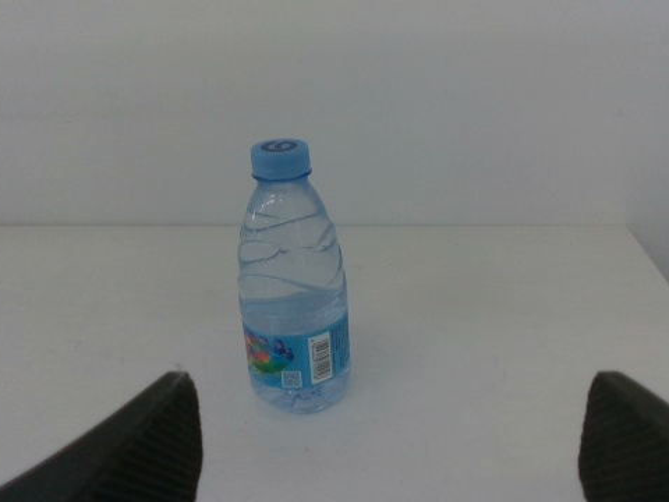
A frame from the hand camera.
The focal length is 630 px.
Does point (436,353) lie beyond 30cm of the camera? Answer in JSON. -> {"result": true}
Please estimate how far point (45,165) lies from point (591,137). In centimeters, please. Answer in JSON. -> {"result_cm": 54.0}
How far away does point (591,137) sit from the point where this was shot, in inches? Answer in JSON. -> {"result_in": 23.0}
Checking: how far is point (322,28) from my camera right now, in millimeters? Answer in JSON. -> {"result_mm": 564}
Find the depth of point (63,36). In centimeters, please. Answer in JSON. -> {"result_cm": 59.0}
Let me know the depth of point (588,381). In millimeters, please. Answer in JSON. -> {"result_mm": 408}
